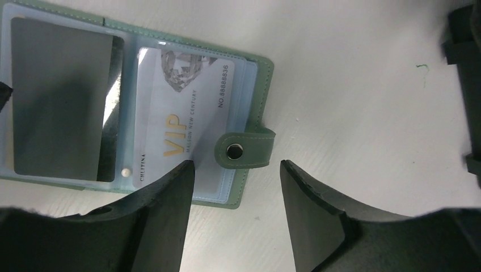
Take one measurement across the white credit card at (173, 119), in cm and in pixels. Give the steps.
Physical size ~ 5.6 cm
Opposite edges: (135, 117), (226, 122)
Apparent size = sqrt((226 - 135)**2 + (122 - 117)**2) = 91 px
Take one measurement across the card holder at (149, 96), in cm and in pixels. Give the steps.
Physical size ~ 10.3 cm
Opposite edges: (122, 191), (144, 29)
Apparent size = sqrt((144 - 122)**2 + (191 - 29)**2) = 163 px
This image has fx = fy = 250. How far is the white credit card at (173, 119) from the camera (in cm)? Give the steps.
Depth = focal length * physical size / apparent size = 250 * 5.6 / 91 = 15.4 cm
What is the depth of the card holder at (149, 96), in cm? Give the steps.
Depth = focal length * physical size / apparent size = 250 * 10.3 / 163 = 15.8 cm
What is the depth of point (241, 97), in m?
0.157
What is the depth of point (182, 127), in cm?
15.3
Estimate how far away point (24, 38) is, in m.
0.130
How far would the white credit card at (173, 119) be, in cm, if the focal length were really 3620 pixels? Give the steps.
Depth = focal length * physical size / apparent size = 3620 * 5.6 / 91 = 222.8 cm
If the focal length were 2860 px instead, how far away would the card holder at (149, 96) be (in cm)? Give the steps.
Depth = focal length * physical size / apparent size = 2860 * 10.3 / 163 = 180.7 cm
